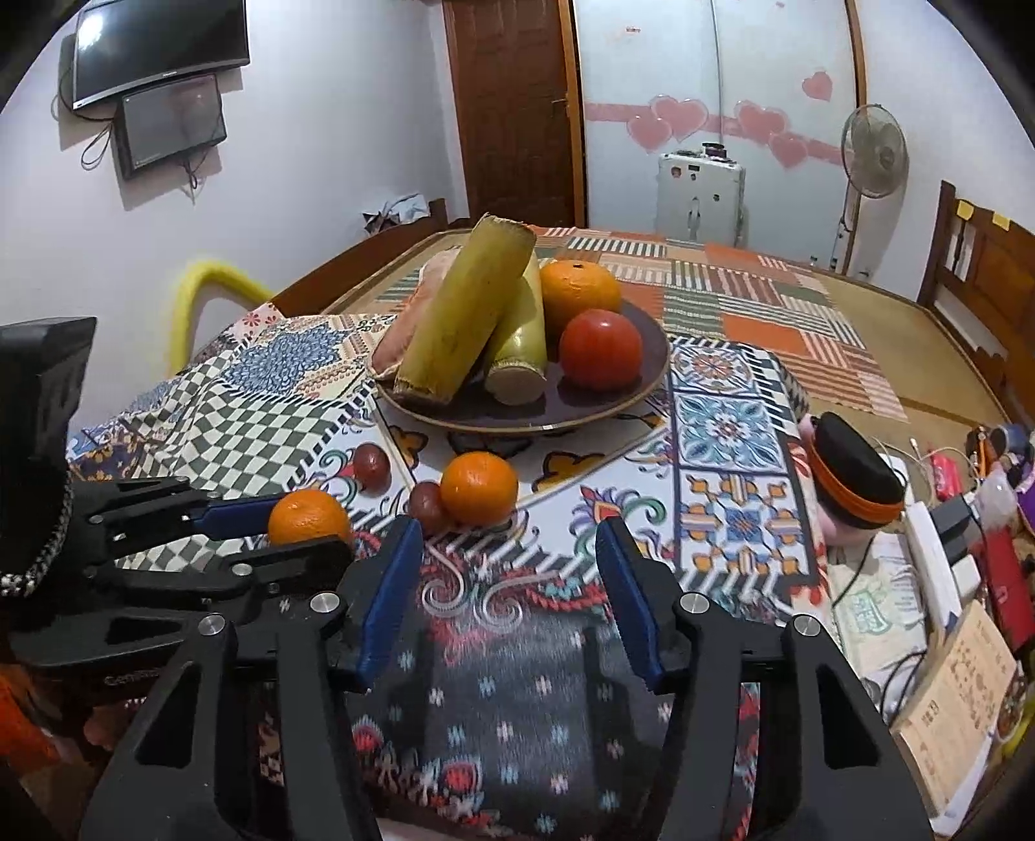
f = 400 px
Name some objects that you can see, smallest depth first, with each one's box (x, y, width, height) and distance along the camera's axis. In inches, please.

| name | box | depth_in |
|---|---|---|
| sugarcane piece | [393, 214, 142, 191] | 7.6 |
| sugarcane piece | [484, 254, 63, 152] | 8.1 |
| red tomato | [559, 309, 83, 82] | 8.1 |
| brown round plate | [377, 301, 293, 134] | 8.8 |
| large orange fruit | [540, 260, 82, 78] | 9.6 |

